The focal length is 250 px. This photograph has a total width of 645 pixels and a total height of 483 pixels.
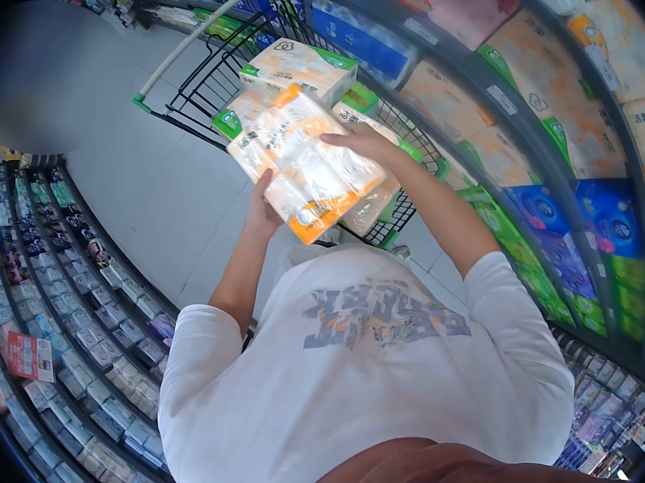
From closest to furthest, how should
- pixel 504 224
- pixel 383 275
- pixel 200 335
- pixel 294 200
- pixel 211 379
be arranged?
pixel 211 379, pixel 200 335, pixel 383 275, pixel 294 200, pixel 504 224

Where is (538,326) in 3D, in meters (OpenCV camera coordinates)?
(0.236, 0.093, 0.183)

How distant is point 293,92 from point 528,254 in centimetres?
142.0

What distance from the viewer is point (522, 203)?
2.586ft

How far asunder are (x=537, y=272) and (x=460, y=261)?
53.39 inches

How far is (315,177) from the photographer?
44.1 centimetres

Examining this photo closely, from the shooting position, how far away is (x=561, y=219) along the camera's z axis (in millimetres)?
590

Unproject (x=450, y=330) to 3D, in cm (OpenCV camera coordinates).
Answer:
(13.2, 9.2, 21.9)

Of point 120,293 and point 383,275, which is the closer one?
point 383,275

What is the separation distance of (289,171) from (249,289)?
0.23 metres

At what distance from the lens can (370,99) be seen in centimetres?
63.9

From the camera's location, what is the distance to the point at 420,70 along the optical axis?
601 mm

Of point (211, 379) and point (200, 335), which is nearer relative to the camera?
point (211, 379)

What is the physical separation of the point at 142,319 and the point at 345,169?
4.962ft

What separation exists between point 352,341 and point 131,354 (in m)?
1.36

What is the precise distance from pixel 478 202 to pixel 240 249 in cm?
116.6

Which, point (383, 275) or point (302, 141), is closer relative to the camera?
point (383, 275)

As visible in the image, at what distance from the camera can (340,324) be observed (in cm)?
24.2

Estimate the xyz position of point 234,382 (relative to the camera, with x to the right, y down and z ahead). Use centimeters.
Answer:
(-8.1, 12.6, 18.8)

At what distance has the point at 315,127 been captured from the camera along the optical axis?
43.4 centimetres

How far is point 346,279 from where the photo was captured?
34.6cm

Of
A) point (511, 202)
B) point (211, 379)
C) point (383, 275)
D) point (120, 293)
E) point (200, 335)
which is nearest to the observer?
point (211, 379)

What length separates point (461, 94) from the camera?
56.4 cm
